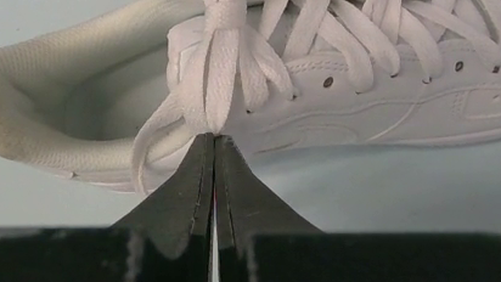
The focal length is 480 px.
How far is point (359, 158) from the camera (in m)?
0.241
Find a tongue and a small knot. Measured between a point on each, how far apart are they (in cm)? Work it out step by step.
Tongue: at (184, 35), depth ≈ 16.8 cm
Small knot: at (230, 13), depth ≈ 14.8 cm
Offset in the image plane ≈ 1.6 cm
Depth offset = 16.8 - 14.8 = 2.0 cm
Total distance = √(offset in the image plane² + depth offset²) = √(1.6² + 2.0²) = 2.6 cm
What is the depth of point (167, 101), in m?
0.169
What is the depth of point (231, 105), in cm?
15.1
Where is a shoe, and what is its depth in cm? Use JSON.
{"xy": [460, 44], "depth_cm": 16.6}
